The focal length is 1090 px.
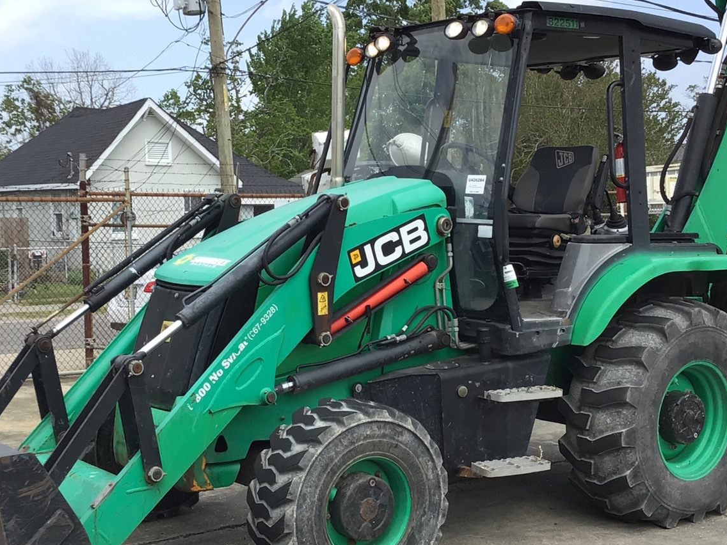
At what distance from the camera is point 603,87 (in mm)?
23709

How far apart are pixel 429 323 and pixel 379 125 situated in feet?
4.19

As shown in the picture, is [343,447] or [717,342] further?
[717,342]

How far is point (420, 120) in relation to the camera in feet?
19.7

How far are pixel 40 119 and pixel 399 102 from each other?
4827cm

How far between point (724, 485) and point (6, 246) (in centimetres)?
2241

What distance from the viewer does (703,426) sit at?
20.5 ft

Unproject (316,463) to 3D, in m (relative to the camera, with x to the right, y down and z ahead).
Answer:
(-0.20, 0.81, 4.58)

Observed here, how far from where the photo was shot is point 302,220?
16.4ft

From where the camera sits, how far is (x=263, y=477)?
4604 mm

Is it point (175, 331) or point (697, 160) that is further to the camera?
point (697, 160)

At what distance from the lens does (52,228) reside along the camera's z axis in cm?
2957

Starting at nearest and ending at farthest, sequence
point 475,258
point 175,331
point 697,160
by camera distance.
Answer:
point 175,331 < point 475,258 < point 697,160

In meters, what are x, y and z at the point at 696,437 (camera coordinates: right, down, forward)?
(1.89, 0.94, 6.22)

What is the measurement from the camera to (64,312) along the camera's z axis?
13.9m

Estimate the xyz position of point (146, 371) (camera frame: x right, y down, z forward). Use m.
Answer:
(-1.04, 0.47, 5.18)

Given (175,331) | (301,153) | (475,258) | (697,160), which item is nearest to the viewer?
(175,331)

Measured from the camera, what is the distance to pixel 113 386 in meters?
4.43

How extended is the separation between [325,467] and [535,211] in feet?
8.47

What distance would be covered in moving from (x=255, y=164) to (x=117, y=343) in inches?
1253

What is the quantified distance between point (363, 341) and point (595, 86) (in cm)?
1925

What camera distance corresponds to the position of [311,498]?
4.55 metres
